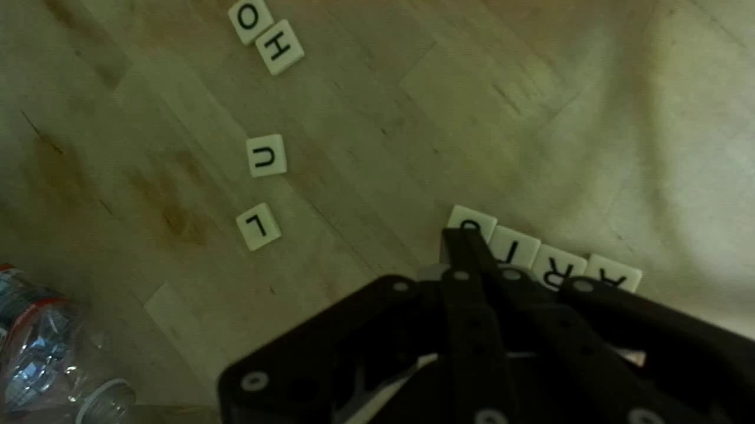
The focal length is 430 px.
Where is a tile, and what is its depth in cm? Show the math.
Pixel: (279, 46)
Endpoints: (269, 29), (290, 66)
Span in the image = sqrt((290 - 269)**2 + (66 - 29)**2) = 43 px
Real span ~ 2.1 cm
Distance from the camera = focal length * real span / span in the image = 430 * 2.1 / 43 = 21.0 cm
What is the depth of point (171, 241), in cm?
23.6
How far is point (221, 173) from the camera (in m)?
0.222
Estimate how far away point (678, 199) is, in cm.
16.1
